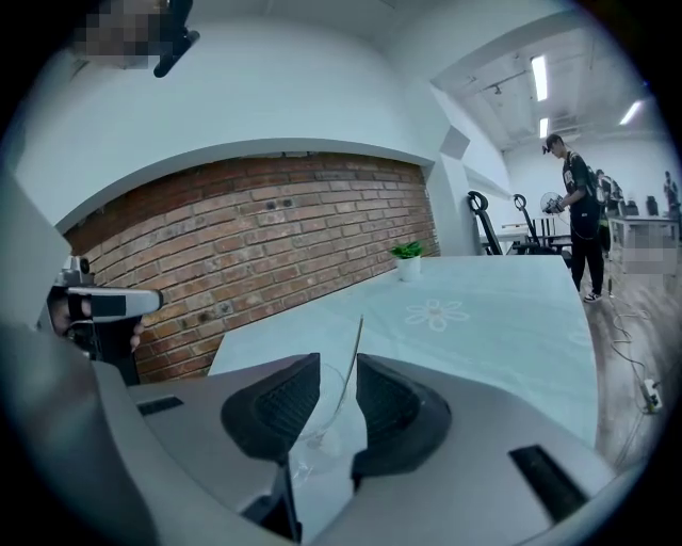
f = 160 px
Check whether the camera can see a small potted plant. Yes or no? Yes
